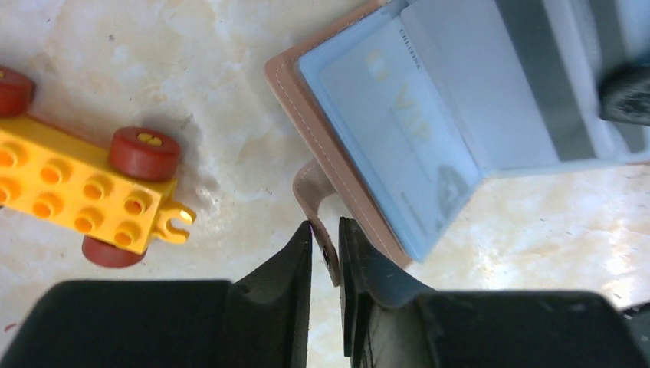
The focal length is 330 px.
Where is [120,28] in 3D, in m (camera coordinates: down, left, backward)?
(-0.066, 0.089, -0.139)

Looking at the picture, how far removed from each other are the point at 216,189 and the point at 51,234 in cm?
9.0

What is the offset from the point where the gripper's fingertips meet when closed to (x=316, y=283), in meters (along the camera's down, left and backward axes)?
(0.038, 0.008, -0.041)

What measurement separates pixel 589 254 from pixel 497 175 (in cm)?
9.3

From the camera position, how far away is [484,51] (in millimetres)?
127

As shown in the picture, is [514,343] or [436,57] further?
[436,57]

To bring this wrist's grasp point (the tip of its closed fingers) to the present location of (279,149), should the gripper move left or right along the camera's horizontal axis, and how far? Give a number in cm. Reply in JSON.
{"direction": "left", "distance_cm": 2.5}

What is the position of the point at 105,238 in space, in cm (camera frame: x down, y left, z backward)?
(2.3, 9.6, -14.0)

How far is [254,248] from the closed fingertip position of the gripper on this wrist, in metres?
0.054

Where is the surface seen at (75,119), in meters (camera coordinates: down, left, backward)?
(-0.029, 0.117, -0.151)

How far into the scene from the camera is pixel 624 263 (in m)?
0.198

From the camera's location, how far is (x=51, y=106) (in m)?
0.148

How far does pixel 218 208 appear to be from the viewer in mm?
170

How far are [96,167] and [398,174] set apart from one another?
0.121 m

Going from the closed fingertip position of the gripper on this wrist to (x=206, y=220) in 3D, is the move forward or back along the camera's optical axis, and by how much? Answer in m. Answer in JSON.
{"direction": "forward", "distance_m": 0.023}

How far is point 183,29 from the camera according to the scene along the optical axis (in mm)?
141

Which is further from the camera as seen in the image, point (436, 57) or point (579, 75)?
point (436, 57)

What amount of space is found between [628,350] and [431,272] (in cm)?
16.7

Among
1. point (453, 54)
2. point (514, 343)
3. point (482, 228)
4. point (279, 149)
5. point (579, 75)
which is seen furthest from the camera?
point (482, 228)

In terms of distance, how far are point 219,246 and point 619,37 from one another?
7.31 inches

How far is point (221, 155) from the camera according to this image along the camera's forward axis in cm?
16.1

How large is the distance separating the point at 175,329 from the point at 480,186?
0.564ft

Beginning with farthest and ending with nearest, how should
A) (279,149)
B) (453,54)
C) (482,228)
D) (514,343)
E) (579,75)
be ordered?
(482,228) > (279,149) > (453,54) > (579,75) > (514,343)

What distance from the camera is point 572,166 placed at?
0.447 feet

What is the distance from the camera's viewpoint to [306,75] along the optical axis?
0.115 metres

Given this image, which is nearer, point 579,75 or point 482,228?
point 579,75

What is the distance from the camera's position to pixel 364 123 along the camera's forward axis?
0.127 meters
